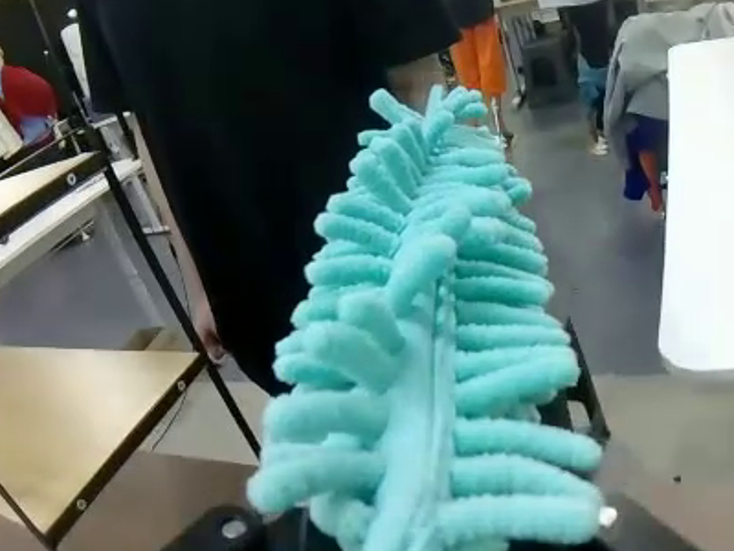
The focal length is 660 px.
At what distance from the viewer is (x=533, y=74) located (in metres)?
3.97

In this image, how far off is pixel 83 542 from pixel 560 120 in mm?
3605

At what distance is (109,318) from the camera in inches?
129.43

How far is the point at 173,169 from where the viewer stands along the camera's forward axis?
0.78 meters

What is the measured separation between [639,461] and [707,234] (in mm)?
961

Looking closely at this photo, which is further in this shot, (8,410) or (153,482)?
(153,482)

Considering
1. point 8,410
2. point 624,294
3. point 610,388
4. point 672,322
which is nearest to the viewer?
point 8,410

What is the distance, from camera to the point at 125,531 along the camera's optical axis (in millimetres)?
596

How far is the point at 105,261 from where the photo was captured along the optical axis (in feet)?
13.53

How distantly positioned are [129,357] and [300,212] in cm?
28.0

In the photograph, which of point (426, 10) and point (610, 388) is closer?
point (426, 10)

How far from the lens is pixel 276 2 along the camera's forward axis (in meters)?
0.64

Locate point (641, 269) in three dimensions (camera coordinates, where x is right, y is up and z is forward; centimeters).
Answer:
(94.9, 1.5, 216.2)

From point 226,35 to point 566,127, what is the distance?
321.0cm

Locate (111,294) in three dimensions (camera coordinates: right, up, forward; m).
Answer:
(-1.458, -0.121, 3.586)

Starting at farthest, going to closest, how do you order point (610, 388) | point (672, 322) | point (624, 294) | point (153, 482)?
point (624, 294), point (610, 388), point (153, 482), point (672, 322)

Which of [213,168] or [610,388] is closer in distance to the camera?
[213,168]

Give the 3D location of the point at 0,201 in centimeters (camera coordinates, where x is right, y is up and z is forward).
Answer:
(-24.7, 4.7, 39.7)

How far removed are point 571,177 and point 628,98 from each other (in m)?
0.94

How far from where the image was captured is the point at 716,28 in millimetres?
1892

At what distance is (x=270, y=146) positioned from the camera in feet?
2.36

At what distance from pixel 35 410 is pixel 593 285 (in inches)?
77.43

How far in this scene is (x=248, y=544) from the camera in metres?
0.10
